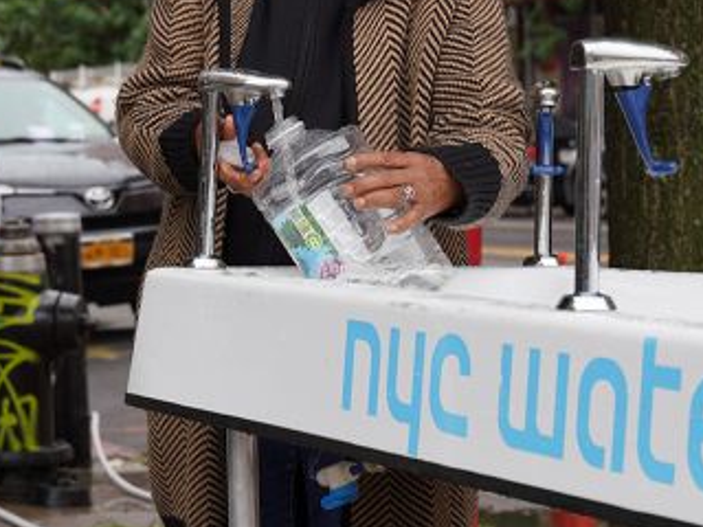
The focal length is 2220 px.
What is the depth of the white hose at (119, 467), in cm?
852.3
